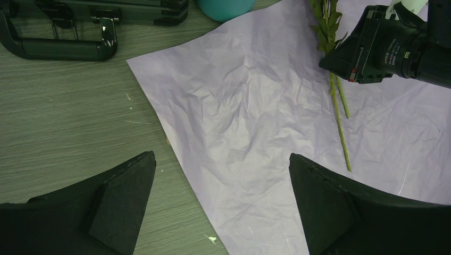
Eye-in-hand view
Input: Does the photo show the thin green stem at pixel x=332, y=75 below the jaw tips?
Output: no
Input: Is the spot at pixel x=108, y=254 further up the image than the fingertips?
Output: no
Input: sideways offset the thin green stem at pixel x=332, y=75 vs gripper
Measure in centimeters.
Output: right: 19.5
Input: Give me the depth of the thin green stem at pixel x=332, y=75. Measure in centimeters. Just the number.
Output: 40.8
